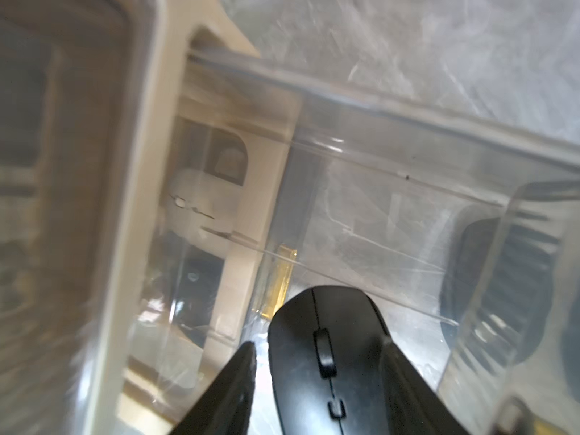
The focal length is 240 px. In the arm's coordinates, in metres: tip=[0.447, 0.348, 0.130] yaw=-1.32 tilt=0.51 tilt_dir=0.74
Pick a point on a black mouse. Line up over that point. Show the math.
Black mouse: at (363, 385)
Going straight down, the gripper lands at: (352, 278)
Offset right in the picture ~ 0.017 m
Offset up in the picture ~ -0.015 m
Picture right, in the arm's axes = (cos(yaw), sin(yaw)) = (cos(-1.32), sin(-1.32)) = (0.248, -0.969)
Picture up, in the arm's axes = (-sin(yaw), cos(yaw)) = (0.969, 0.248)
Move = offset right * picture right + offset up * picture up = 0.017 * (0.248, -0.969) + (-0.015) * (0.969, 0.248) = (-0.010, -0.020) m
Goal = tip + move = (0.447, 0.348) + (-0.010, -0.020) = (0.437, 0.328) m
Distance to move = sqrt((-0.010)**2 + (-0.020)**2) = 0.022 m
Lined up already (within 0.02 m)? 0.022 >= 0.02, so no
